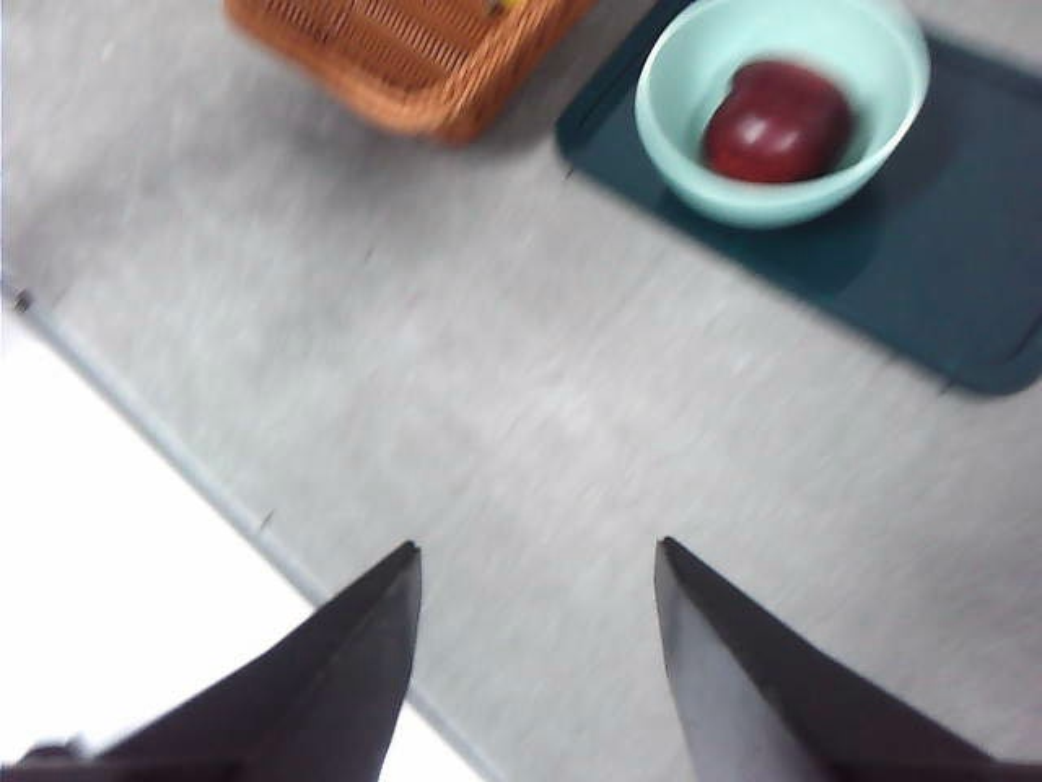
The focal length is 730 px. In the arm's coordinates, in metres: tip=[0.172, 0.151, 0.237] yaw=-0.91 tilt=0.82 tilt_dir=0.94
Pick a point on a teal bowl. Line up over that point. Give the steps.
Teal bowl: at (866, 44)
Going straight down, the gripper lands at: (672, 652)
Gap right in the image ≈ 0.112 m
Gap up in the image ≈ 0.264 m
Image right, in the arm's axes = (cos(yaw), sin(yaw)) = (cos(-0.91), sin(-0.91)) = (0.614, -0.790)
Image up, in the arm's axes = (-sin(yaw), cos(yaw)) = (0.790, 0.614)
Move = gap right · image right + gap up · image up = 0.112 · (0.614, -0.790) + 0.264 · (0.790, 0.614) = (0.277, 0.074) m
Target = tip + move = (0.172, 0.151) + (0.277, 0.074) = (0.449, 0.225) m
Length of the move = √(0.277² + 0.074²) = 0.287 m
Lined up already (within 0.02 m)? 0.287 ≥ 0.02, so no
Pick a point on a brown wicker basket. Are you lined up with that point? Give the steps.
Brown wicker basket: at (420, 65)
Going straight down, the gripper lands at: (672, 652)
Gap right in the image ≈ -0.129 m
Gap up in the image ≈ 0.339 m
Image right, in the arm's axes = (cos(yaw), sin(yaw)) = (cos(-0.91), sin(-0.91)) = (0.614, -0.790)
Image up, in the arm's axes = (-sin(yaw), cos(yaw)) = (0.790, 0.614)
Move = gap right · image right + gap up · image up = -0.129 · (0.614, -0.790) + 0.339 · (0.790, 0.614) = (0.189, 0.310) m
Target = tip + move = (0.172, 0.151) + (0.189, 0.310) = (0.361, 0.461) m
Length of the move = √(0.189² + 0.310²) = 0.363 m
Lined up (within 0.02 m)? 0.363 ≥ 0.02, so no
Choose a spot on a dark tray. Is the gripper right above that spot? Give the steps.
Dark tray: at (928, 261)
Going straight down, the gripper lands at: (672, 652)
Gap right in the image ≈ 0.129 m
Gap up in the image ≈ 0.169 m
Image right, in the arm's axes = (cos(yaw), sin(yaw)) = (cos(-0.91), sin(-0.91)) = (0.614, -0.790)
Image up, in the arm's axes = (-sin(yaw), cos(yaw)) = (0.790, 0.614)
Move = gap right · image right + gap up · image up = 0.129 · (0.614, -0.790) + 0.169 · (0.790, 0.614) = (0.213, 0.002) m
Target = tip + move = (0.172, 0.151) + (0.213, 0.002) = (0.385, 0.153) m
Length of the move = √(0.213² + 0.002²) = 0.213 m
Lined up (within 0.02 m)? 0.213 ≥ 0.02, so no
